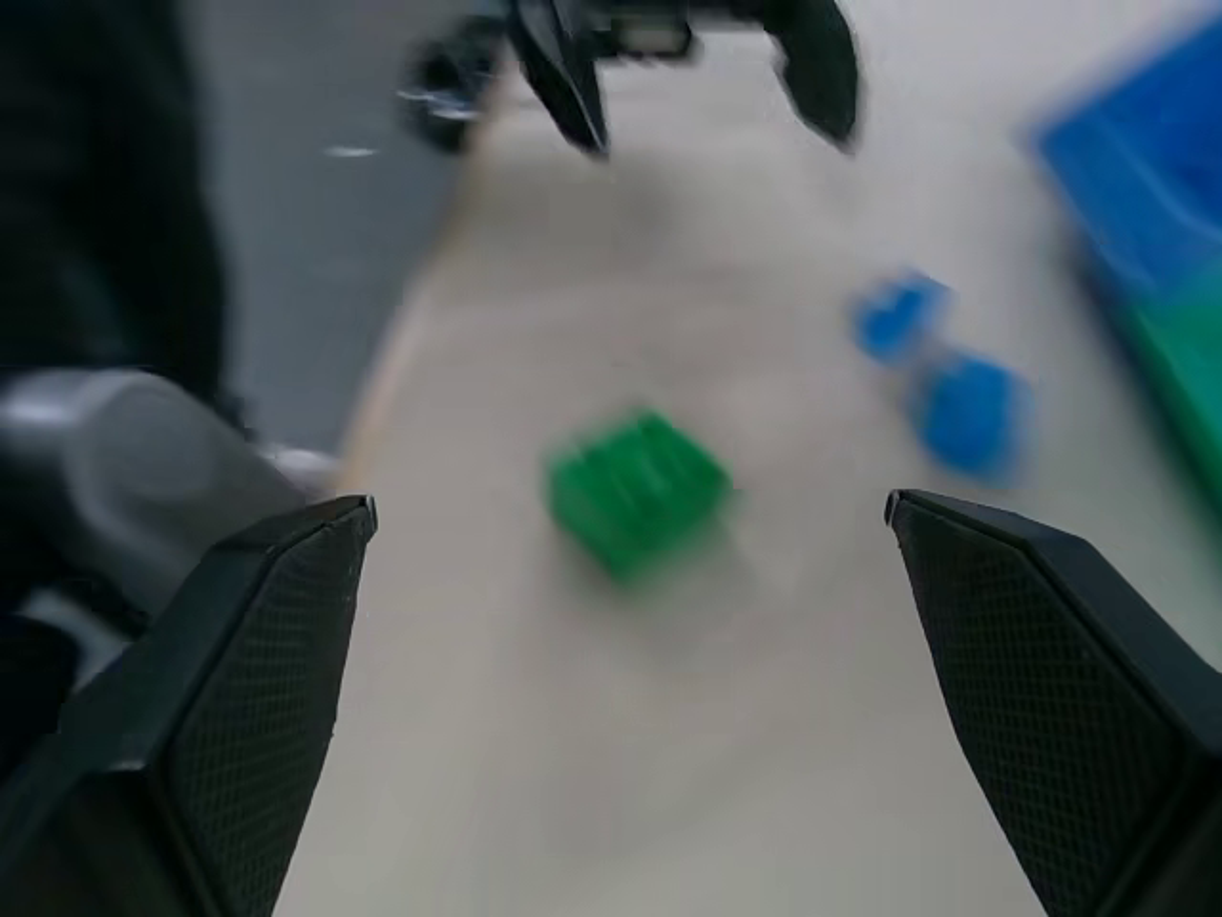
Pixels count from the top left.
### Tell me the width of the green stud-topped block in the real world. [cm] Roughly is fine.
4

### The green stud-topped block or the blue bin, farther from camera?
blue bin

